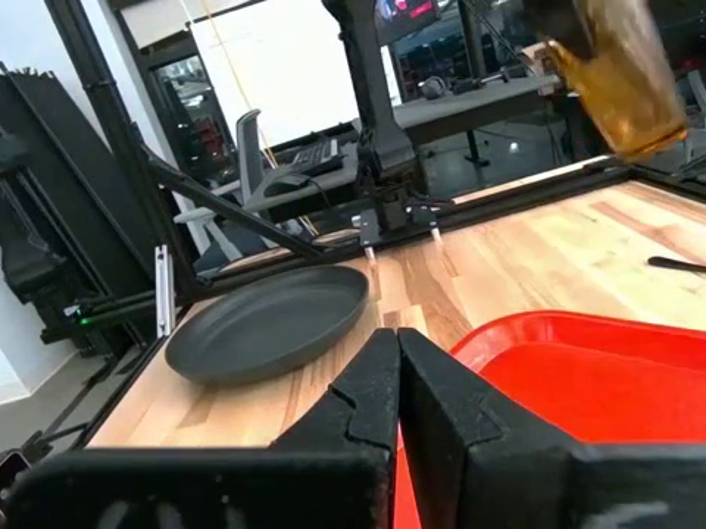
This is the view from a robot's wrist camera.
the tray at (640, 369) camera distance (meters) ... 0.34
the surface at (340, 150) camera distance (meters) ... 1.34
the surface at (75, 105) camera distance (meters) ... 2.99
the surface at (314, 263) camera distance (meters) ... 0.78
the surface at (499, 177) camera distance (meters) ... 3.54
the surface at (158, 329) camera distance (meters) ... 0.71
the surface at (206, 160) distance from lens (meters) ... 3.55
